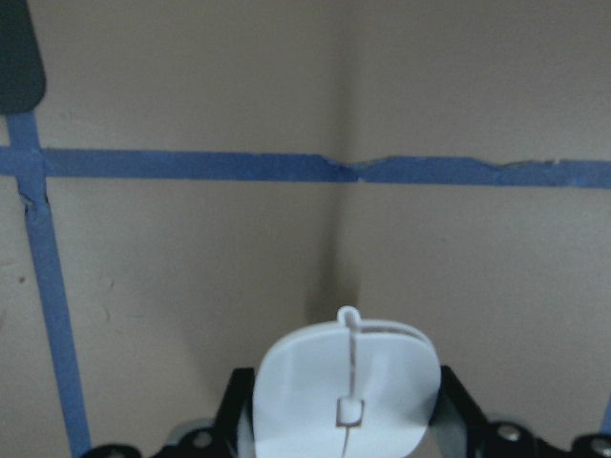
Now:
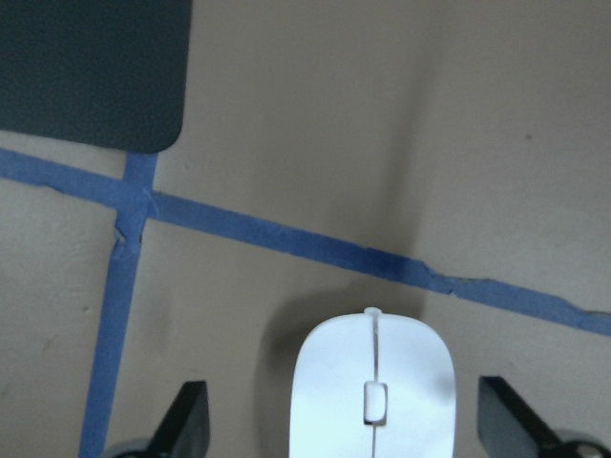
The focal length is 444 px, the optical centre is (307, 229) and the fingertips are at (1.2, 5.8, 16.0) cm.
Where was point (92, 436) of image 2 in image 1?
[70, 401]
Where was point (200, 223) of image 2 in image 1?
[96, 170]
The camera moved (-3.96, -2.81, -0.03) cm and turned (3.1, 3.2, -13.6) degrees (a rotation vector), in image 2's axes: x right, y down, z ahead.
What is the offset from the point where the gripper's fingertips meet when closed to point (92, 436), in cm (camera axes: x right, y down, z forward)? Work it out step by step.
Match in image 1: (70, 401)
Lens distortion: small
With the camera's turn undone = (70, 401) rotated by (-3.1, -3.2, 13.6) degrees = (-7, 368)
Shift in x = -7 - 92 = -99 px
Pixels from centre = -7 - 307 = -314 px
Depth = (focal length * move right - pixels from centre * move ahead) / shift = (444 * (-3.96) - (-314) * (-0.03)) / (-99) = (-1758.24 - 9.42) / (-99) = -1767.66 / (-99) = 17.9 cm
Right of the camera = (x - centre x) * depth / focal length = (92 - 307) * 17.9 / 444 = -8.7 cm
Down from the camera = (y - centre y) * depth / focal length = (436 - 229) * 17.9 / 444 = 8.3 cm
From the fingertips = (right, down, depth) - fingertips = (-8.7, 8.3, 17.9) - (1.2, 5.8, 16.0) = (-9.9, 2.5, 1.9) cm
Between the fingers? no
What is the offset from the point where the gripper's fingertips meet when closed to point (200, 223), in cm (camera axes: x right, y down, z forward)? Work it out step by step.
Match in image 1: (96, 170)
Lens distortion: small
With the camera's turn undone = (96, 170) rotated by (-3.1, -3.2, 13.6) degrees = (85, 141)
Shift in x = 85 - 200 = -115 px
Pixels from centre = 85 - 307 = -222 px
Depth = (focal length * move right - pixels from centre * move ahead) / shift = (444 * (-3.96) - (-222) * (-0.03)) / (-115) = (-1758.24 - 6.66) / (-115) = -1764.9 / (-115) = 15.3 cm
Right of the camera = (x - centre x) * depth / focal length = (200 - 307) * 15.3 / 444 = -3.7 cm
Down from the camera = (y - centre y) * depth / focal length = (223 - 229) * 15.3 / 444 = -0.2 cm
From the fingertips = (right, down, depth) - fingertips = (-3.7, -0.2, 15.3) - (1.2, 5.8, 16.0) = (-4.9, -6.0, -0.7) cm
Between the fingers? no
